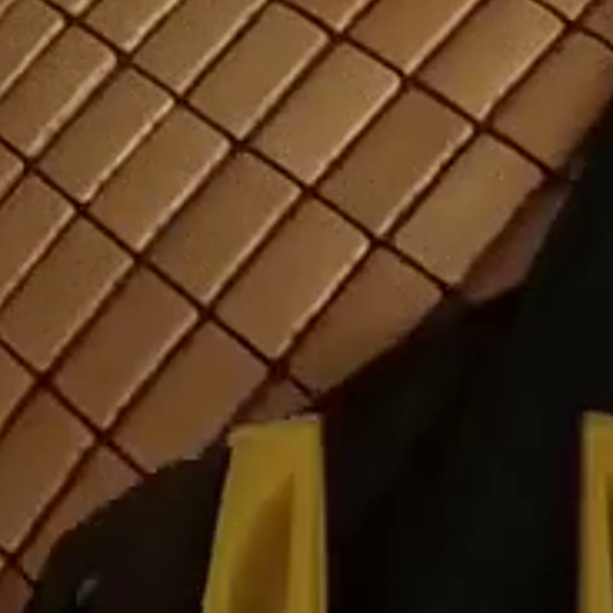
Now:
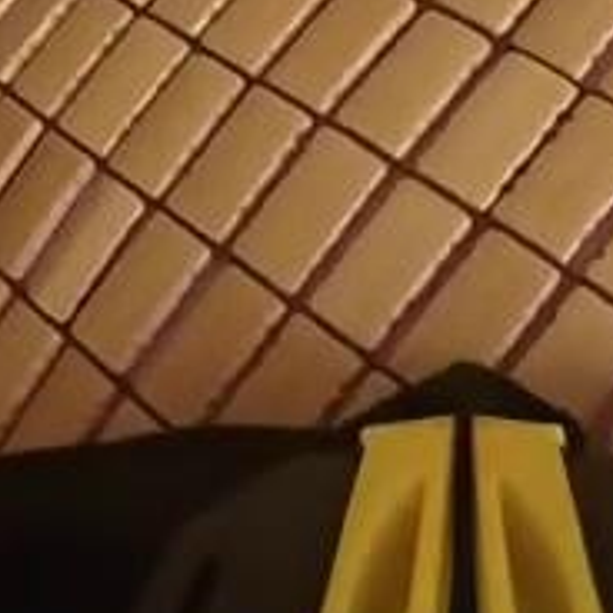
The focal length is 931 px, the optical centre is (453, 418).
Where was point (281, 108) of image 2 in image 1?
[64, 419]
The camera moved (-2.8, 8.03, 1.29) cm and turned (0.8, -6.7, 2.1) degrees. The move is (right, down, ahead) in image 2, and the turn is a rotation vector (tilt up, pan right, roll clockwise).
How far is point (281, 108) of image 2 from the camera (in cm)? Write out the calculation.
In image 1: (64, 419)
Lens distortion: too large to triangulate
Depth ≈ 21.6 cm
